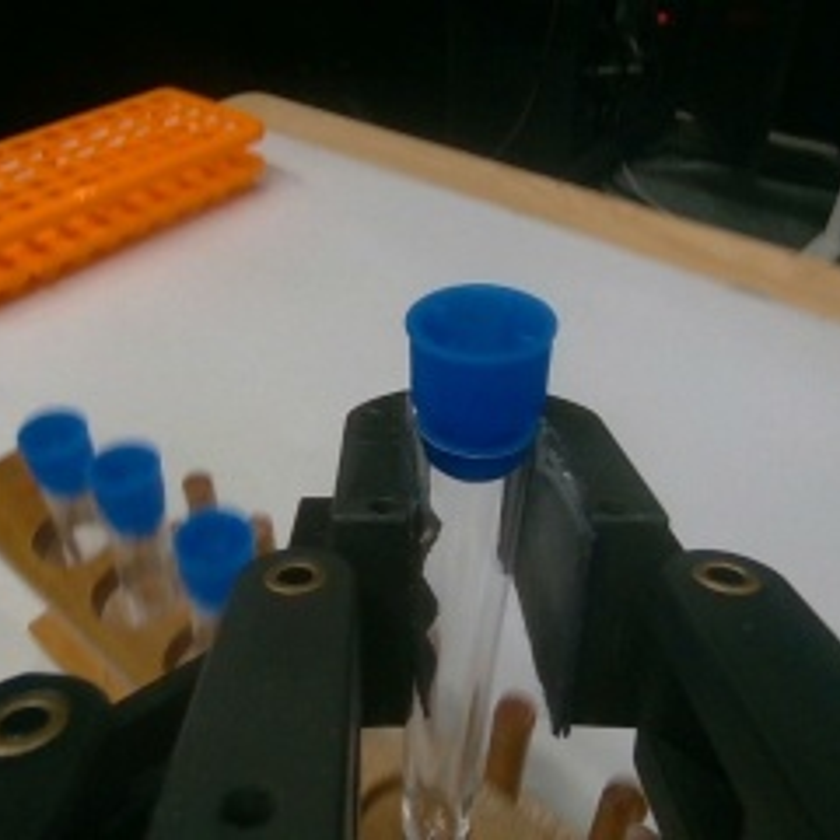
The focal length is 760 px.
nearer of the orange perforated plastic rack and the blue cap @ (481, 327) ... blue cap
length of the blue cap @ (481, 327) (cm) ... 2
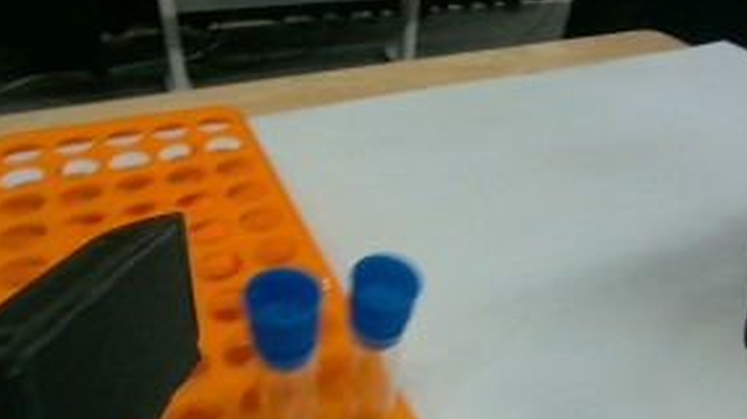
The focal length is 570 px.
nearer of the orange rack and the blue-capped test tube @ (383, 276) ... blue-capped test tube
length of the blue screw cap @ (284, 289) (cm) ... 2
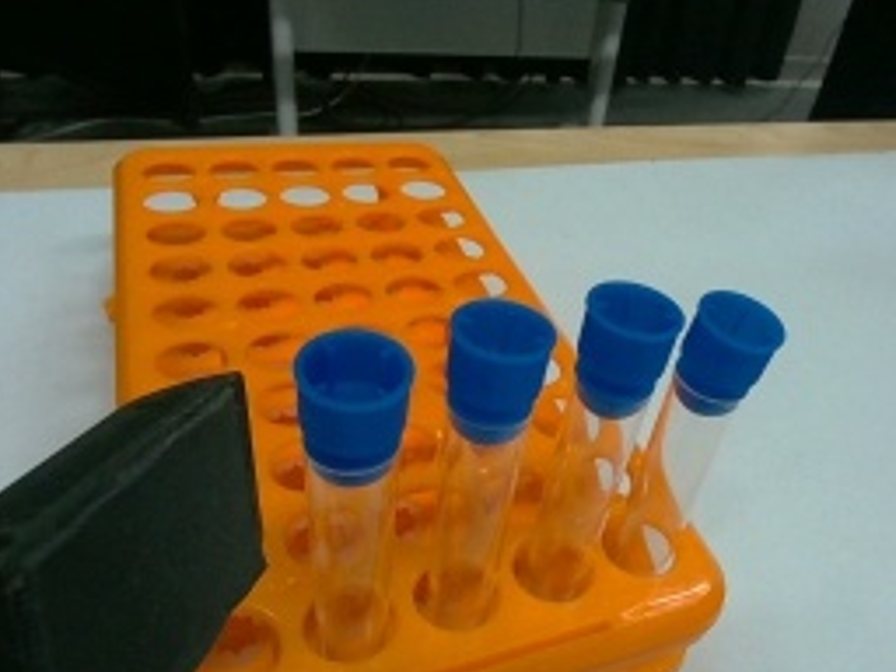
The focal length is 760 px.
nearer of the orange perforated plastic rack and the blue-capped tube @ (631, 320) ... blue-capped tube
